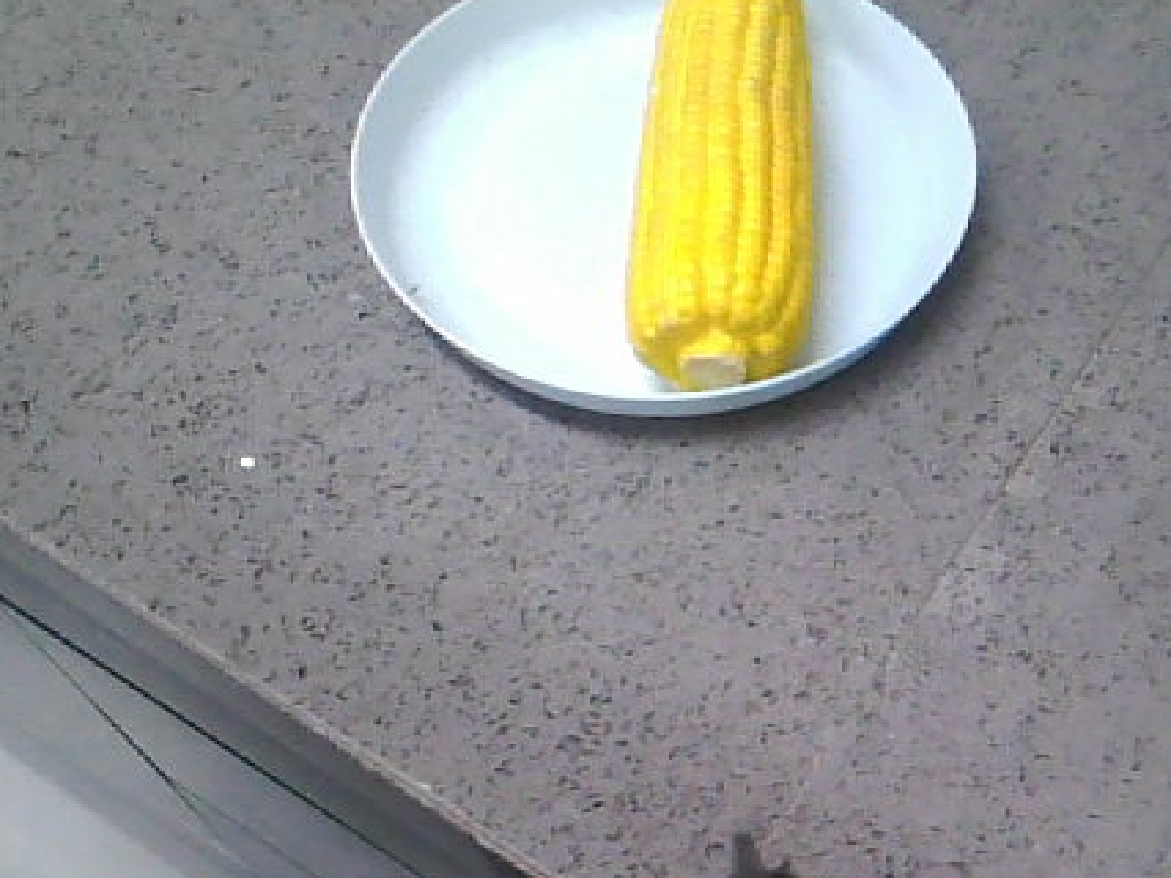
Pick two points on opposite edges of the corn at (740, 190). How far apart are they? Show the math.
True span ≈ 4.8 cm
Endpoints: (637, 190), (813, 190)
Apparent span = 813 - 637 = 176 px
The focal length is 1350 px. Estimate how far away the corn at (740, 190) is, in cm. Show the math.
Depth = focal length * true span / apparent span = 1350 * 4.8 / 176 = 36.8 cm
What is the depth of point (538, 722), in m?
0.335
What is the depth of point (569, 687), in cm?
34.0
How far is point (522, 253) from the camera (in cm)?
40.5
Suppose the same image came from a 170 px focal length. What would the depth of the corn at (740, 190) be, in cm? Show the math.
Depth = focal length * true span / apparent span = 170 * 4.8 / 176 = 4.6 cm
